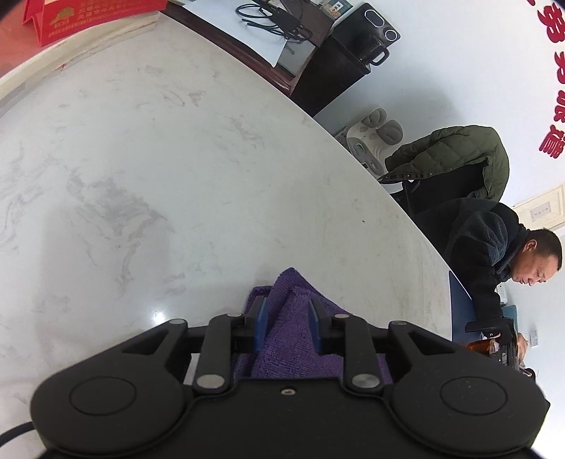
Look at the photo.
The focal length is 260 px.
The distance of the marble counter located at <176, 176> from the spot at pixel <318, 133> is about 23.4 cm.
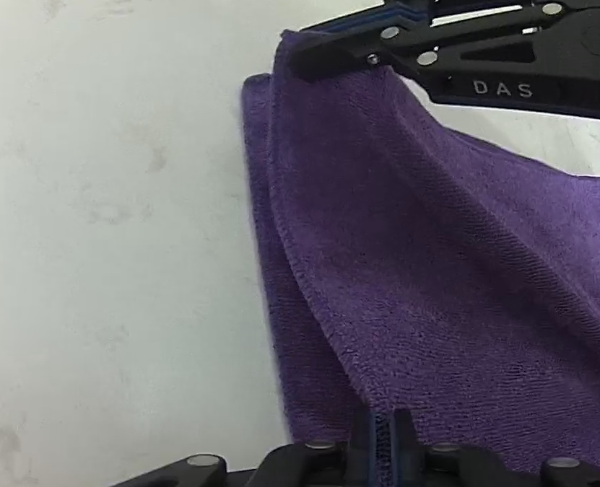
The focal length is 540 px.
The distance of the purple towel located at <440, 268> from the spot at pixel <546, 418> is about 9.6 cm.
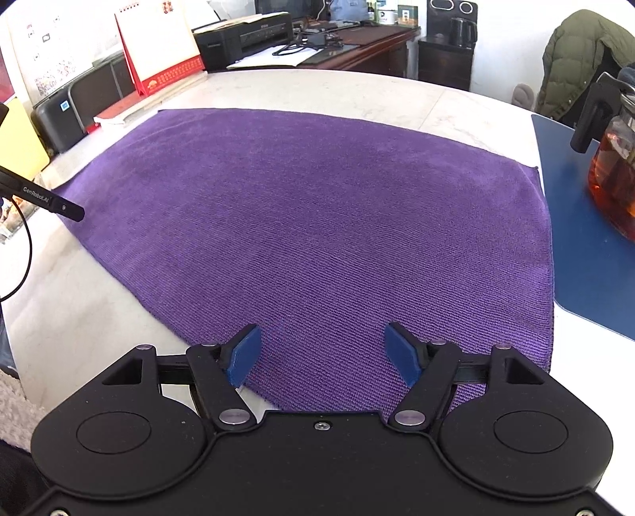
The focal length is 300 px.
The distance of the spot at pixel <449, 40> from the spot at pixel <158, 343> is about 185.8 cm.
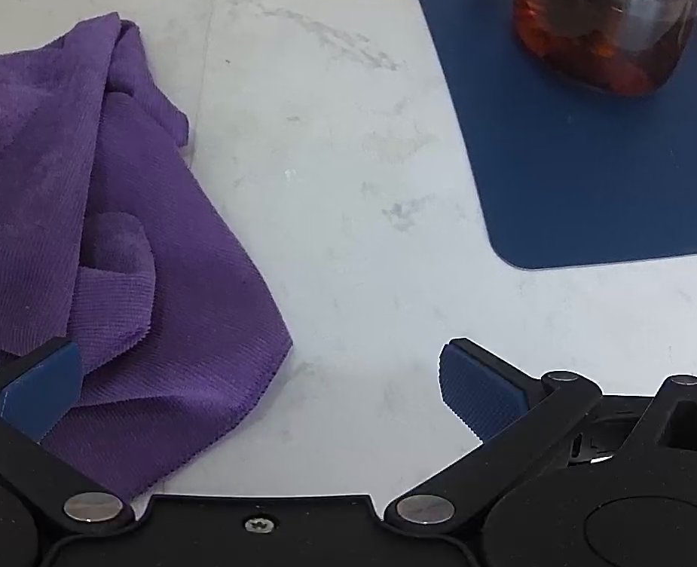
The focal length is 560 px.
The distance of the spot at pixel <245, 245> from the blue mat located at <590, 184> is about 20.0 cm.
